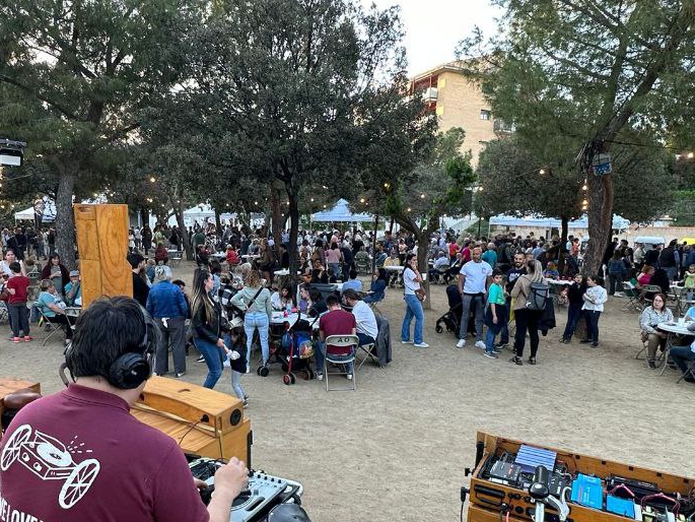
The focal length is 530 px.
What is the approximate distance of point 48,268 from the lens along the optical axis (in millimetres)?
13314

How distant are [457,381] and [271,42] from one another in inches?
362

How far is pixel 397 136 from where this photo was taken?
13.3 metres

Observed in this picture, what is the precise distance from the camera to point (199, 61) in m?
13.0

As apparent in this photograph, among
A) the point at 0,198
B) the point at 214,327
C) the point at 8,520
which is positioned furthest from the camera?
the point at 0,198

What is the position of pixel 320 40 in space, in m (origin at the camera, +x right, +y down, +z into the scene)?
(-0.73, -5.20, 13.22)

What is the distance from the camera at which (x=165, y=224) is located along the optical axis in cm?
3146

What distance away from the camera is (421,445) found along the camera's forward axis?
6061 mm

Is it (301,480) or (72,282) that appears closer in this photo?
(301,480)

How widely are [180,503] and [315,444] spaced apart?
4.81 m

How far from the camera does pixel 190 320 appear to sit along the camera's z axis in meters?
7.27

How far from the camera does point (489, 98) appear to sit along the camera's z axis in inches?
584

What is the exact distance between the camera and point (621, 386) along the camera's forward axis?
875 centimetres

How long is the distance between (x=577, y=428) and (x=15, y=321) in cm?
1080

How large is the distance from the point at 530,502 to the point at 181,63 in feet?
44.1

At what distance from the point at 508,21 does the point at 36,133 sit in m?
13.0

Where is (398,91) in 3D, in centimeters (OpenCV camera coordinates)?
(119, -414, 1383)

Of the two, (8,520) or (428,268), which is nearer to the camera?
(8,520)

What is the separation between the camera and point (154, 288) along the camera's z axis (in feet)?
25.2

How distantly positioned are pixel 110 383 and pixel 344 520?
11.4ft

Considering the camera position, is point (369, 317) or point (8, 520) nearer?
point (8, 520)

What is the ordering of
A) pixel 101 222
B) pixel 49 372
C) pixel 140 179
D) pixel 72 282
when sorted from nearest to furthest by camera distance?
pixel 101 222
pixel 49 372
pixel 72 282
pixel 140 179

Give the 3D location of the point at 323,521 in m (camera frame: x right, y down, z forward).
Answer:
(-0.22, 2.24, 4.32)
